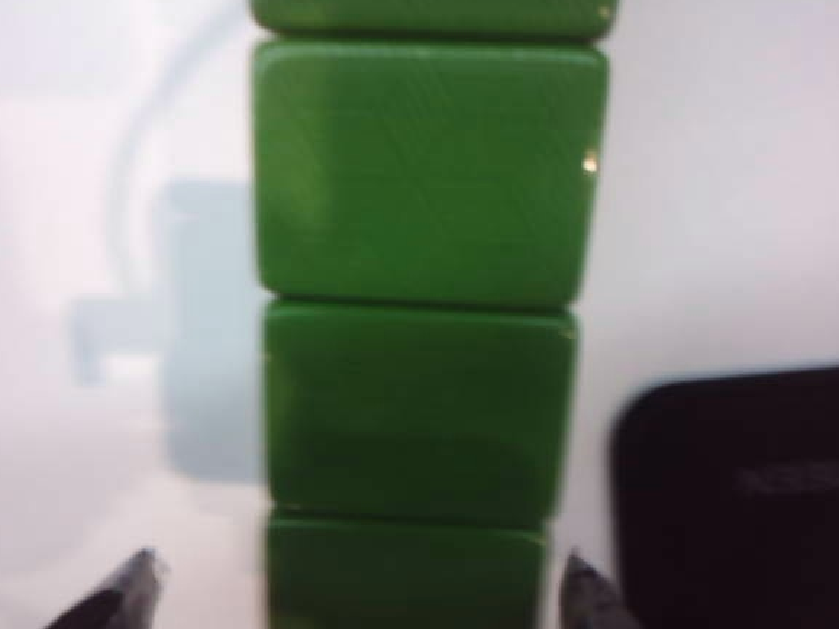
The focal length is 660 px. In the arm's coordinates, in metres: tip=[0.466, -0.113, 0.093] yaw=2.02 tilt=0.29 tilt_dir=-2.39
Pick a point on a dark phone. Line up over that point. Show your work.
Dark phone: pixel (744, 474)
Going straight down, the gripper lands at: (361, 561)
Offset right in the image ≈ 0.072 m
Offset up in the image ≈ -0.003 m
Image right, in the arm's axes = (cos(yaw), sin(yaw)) = (cos(2.02), sin(2.02)) = (-0.434, 0.901)
Image up, in the arm's axes = (-sin(yaw), cos(yaw)) = (-0.901, -0.434)
Move = offset right × image right + offset up × image up = 0.072 × (-0.434, 0.901) + (-0.003) × (-0.901, -0.434) = (-0.029, 0.066) m
New position = tip + move = (0.466, -0.113) + (-0.029, 0.066) = (0.437, -0.047) m
Distance to move = √((-0.029)² + 0.066²) = 0.072 m
Already lined up (within 0.02 m)? 0.072 ≥ 0.02, so no
